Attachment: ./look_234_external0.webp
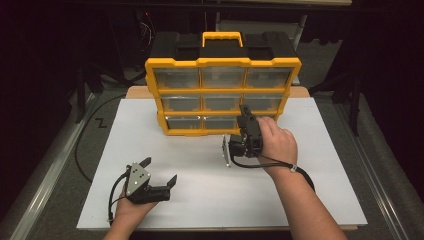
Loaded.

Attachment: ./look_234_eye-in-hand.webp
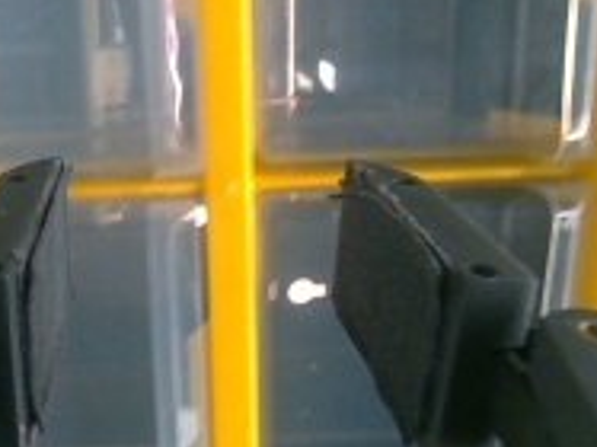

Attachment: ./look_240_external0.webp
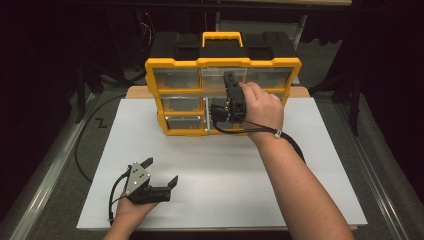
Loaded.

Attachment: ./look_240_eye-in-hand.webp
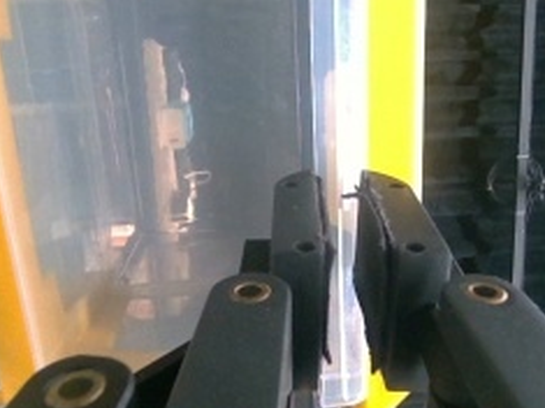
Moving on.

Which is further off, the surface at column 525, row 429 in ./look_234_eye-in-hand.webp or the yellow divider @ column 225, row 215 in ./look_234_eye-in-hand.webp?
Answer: the yellow divider @ column 225, row 215 in ./look_234_eye-in-hand.webp
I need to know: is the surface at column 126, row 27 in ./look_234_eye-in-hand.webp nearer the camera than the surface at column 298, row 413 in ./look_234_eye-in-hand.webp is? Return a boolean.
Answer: true
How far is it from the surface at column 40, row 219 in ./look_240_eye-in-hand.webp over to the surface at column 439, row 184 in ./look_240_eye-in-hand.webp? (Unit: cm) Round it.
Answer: 217 centimeters
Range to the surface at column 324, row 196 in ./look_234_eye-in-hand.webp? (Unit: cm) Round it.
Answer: 18 centimeters
